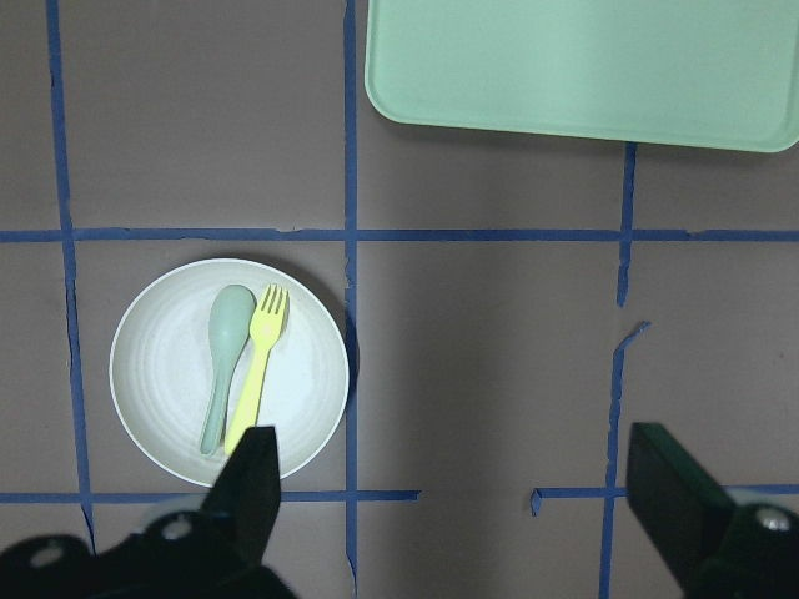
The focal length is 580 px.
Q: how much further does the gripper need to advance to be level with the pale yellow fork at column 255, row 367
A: 0.317 m.
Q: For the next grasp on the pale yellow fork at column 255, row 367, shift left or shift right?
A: Left.
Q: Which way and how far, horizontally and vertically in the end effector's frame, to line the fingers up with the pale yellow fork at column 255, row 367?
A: Left: 0.148 m, down: 0.088 m.
